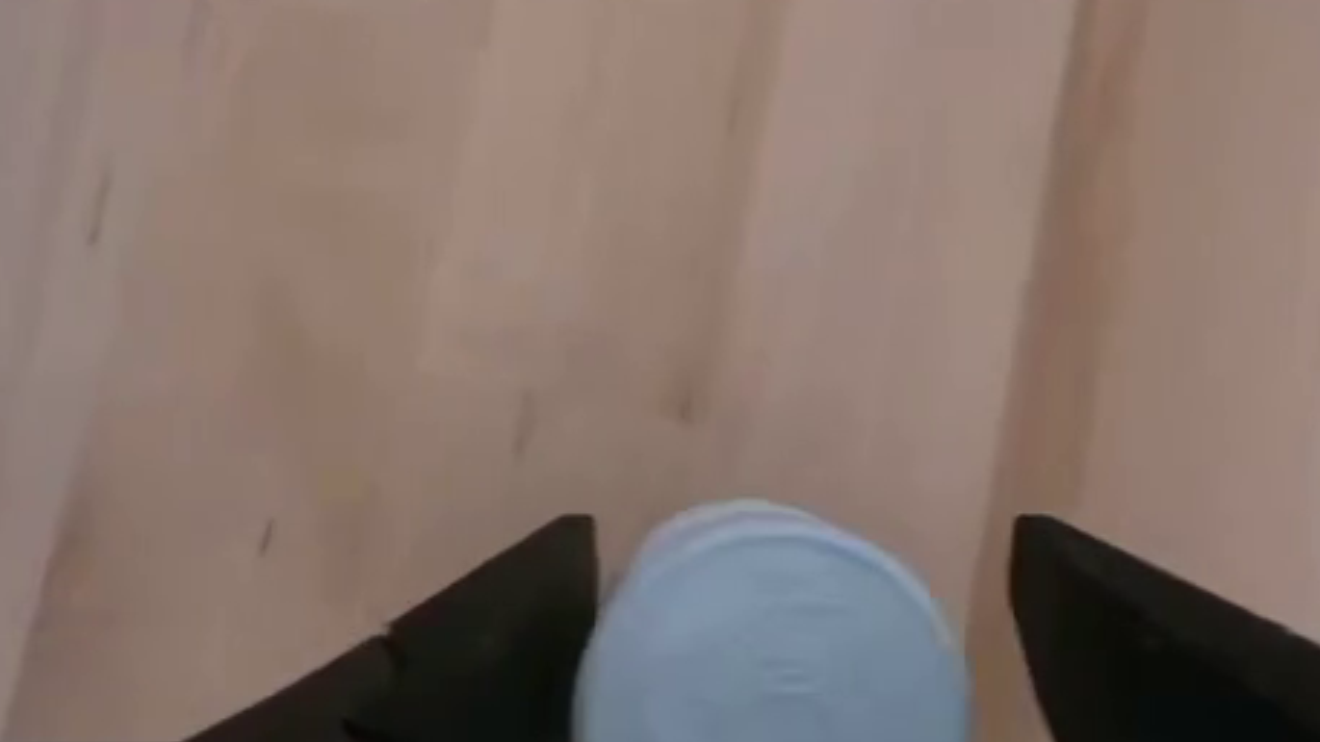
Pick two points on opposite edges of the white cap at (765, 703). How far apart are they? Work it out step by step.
Real span ≈ 3.3 cm
Opposite edges: (579, 703), (969, 703)
Span in pixels = 969 - 579 = 390 px
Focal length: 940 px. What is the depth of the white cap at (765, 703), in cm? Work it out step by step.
Depth = focal length × real span / span in pixels = 940 × 3.3 / 390 = 8.0 cm
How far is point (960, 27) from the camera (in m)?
0.155
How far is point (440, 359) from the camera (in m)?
0.147
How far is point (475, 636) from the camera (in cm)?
7.4
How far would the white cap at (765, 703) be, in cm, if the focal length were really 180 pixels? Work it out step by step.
Depth = focal length × real span / span in pixels = 180 × 3.3 / 390 = 1.5 cm
